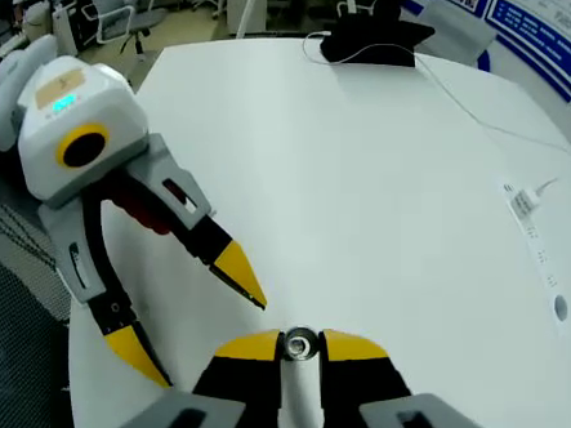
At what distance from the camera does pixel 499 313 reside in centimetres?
21.7

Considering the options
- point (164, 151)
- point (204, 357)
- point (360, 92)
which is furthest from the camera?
point (360, 92)

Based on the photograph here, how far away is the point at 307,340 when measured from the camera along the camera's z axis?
0.121 meters

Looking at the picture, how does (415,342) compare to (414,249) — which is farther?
(414,249)

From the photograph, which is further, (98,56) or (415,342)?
(98,56)

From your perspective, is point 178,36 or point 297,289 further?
point 178,36

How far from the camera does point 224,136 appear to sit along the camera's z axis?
13.29 inches

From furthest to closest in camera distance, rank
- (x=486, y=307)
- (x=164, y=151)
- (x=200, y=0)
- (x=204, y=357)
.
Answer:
(x=200, y=0), (x=486, y=307), (x=204, y=357), (x=164, y=151)

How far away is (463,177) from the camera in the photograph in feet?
1.070

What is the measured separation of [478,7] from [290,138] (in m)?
2.825

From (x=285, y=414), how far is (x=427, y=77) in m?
0.648

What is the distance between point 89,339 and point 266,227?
0.702 feet

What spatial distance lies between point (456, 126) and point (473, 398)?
0.426 meters

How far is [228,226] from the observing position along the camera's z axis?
0.265m

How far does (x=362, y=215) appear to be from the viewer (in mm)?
281

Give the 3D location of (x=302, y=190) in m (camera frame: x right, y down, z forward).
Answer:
(0.018, -0.026, 0.295)

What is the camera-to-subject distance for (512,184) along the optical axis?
330mm

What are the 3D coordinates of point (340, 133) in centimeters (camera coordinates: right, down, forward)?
(7.5, -11.0, 35.4)

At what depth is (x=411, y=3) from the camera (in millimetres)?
2448

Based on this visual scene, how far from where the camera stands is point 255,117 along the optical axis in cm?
36.2

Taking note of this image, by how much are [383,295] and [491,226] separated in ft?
0.640

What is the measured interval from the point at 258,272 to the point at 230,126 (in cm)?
20.6

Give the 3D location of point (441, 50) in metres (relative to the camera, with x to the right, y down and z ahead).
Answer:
(0.716, -0.757, 0.943)
